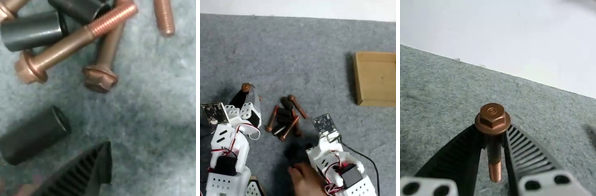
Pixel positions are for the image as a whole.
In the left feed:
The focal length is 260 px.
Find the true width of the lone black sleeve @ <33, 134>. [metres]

0.018 metres.

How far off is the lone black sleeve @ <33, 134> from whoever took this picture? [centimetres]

13.3 centimetres.

